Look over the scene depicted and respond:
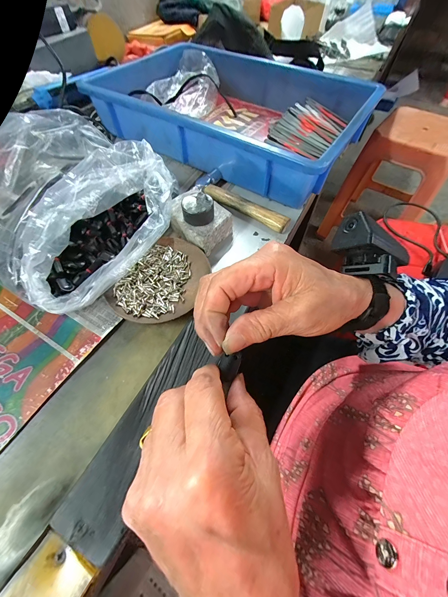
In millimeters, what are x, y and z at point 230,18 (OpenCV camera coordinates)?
(13, -574, 506)

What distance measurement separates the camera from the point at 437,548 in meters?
0.13

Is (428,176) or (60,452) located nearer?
(60,452)

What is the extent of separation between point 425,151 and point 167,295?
3.317ft

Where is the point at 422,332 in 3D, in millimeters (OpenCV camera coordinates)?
(184, 31, 229)

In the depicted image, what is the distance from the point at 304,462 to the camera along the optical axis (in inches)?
9.24

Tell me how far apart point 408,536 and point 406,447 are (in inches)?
1.83

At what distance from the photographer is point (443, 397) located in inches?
6.68

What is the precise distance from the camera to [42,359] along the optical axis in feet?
0.78

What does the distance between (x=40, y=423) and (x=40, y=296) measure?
0.363 ft

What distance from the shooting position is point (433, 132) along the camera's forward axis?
2.828ft

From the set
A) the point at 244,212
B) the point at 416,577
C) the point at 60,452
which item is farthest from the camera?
the point at 244,212

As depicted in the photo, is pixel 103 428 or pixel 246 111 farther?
pixel 246 111

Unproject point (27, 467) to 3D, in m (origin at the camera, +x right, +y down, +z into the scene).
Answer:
(-0.153, 0.131, 0.192)

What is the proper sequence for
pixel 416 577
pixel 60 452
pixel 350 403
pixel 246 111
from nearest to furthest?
pixel 416 577 → pixel 60 452 → pixel 350 403 → pixel 246 111

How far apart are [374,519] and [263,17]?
4.594 ft

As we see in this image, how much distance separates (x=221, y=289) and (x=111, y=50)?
2.241 ft

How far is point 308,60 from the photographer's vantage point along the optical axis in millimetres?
610

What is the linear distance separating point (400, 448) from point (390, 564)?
0.06 meters

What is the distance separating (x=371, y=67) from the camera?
691mm

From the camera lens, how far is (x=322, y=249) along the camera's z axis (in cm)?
121.5

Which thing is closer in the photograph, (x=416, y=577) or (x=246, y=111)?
(x=416, y=577)

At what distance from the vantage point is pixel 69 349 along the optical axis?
0.24 meters
